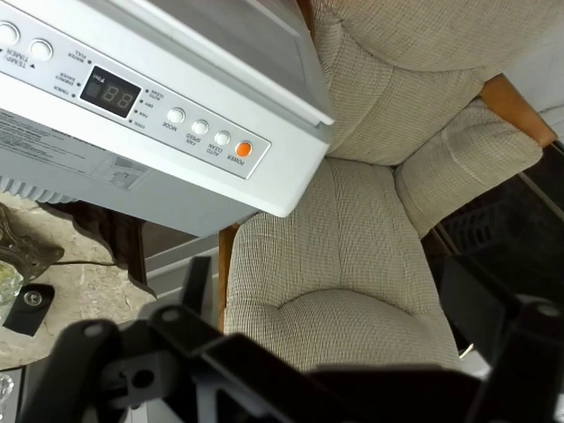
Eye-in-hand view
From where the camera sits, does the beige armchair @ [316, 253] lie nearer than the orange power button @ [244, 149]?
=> No.
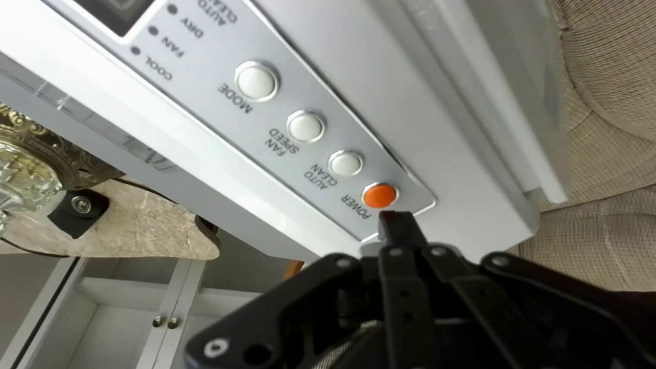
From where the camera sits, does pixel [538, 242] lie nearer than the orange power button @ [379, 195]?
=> No.
